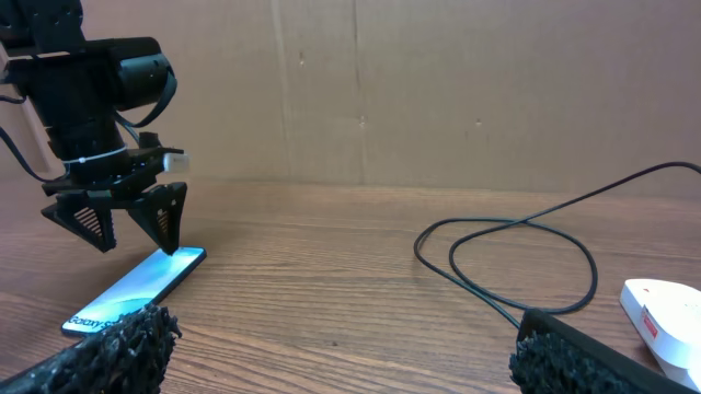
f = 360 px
(1) After rotating the image 360 degrees, is the white adapter at x=673, y=319 on the left or right of the phone at x=145, y=286?
Solution: right
(2) Moving from the phone at x=145, y=286 to the white adapter at x=673, y=319, does the horizontal pixel coordinate increase?
Solution: yes
